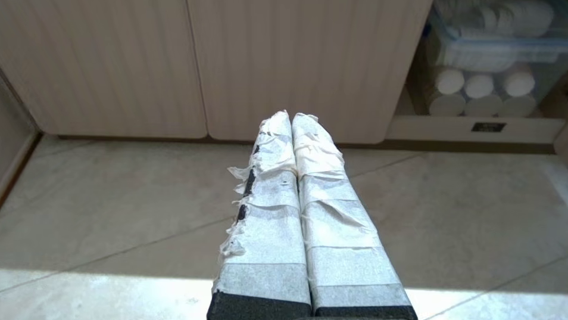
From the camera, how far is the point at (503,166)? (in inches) The point at (503,166) sits about 38.8 in away.
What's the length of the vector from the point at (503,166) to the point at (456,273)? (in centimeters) ~34.0 cm
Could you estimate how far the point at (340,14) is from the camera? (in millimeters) Roughly 685 mm from the viewpoint.
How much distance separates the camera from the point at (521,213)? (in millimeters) It's roughly 901 mm from the lens.
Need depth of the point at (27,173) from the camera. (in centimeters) 91.7 cm or so.
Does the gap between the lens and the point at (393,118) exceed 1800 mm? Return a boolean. False
